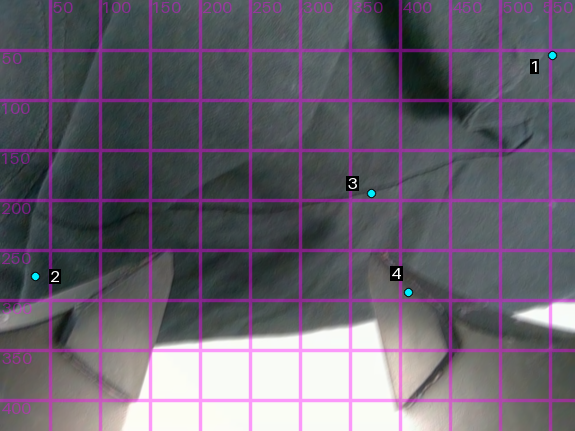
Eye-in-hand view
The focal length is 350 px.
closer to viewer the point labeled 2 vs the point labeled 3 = the point labeled 2
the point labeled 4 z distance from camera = 4.0 inches
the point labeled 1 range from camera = 7.0 inches
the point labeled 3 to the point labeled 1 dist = 4.6 inches
